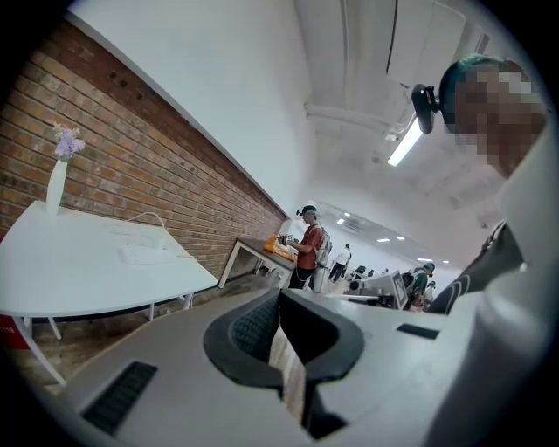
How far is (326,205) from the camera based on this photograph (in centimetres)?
340.9

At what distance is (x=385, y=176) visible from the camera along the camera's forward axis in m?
2.700

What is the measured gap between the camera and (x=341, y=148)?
240.7cm

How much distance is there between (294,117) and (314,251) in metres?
1.740

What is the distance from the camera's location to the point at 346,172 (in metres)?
3.020

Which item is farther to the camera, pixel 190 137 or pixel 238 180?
pixel 238 180

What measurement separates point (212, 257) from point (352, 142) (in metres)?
2.915

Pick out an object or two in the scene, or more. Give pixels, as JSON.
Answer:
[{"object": "table", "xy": [78, 271]}]

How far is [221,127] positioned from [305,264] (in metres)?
1.653

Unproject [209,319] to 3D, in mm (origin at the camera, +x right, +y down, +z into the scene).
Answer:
(-38, 53, 59)

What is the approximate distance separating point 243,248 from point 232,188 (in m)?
0.944

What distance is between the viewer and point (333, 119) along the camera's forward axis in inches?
60.11

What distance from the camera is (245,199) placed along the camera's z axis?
1524 millimetres

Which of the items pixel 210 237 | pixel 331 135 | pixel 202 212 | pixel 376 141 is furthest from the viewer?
pixel 331 135

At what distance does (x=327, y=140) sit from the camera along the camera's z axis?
232.2cm

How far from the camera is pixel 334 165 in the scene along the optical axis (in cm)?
311.5

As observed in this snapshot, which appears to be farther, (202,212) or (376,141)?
(376,141)

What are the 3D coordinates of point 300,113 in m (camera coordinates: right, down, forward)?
(0.299, -1.525, 1.482)
